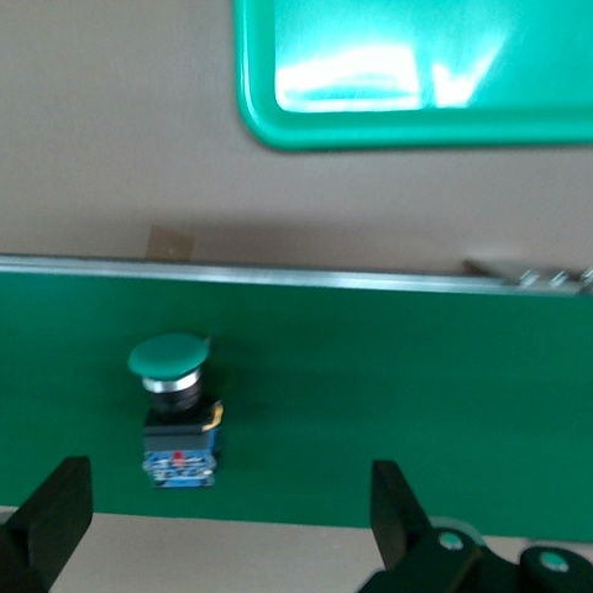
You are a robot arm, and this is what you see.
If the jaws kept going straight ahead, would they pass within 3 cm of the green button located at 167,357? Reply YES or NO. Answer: NO
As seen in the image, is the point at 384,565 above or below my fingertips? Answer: Below
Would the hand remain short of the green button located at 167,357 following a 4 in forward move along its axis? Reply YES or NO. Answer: NO
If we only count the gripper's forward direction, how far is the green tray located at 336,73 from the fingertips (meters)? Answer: About 0.133 m
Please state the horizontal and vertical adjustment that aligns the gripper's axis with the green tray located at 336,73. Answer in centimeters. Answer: Right by 5.2 cm, then up by 17.6 cm
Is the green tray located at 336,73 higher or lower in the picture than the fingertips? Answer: Higher
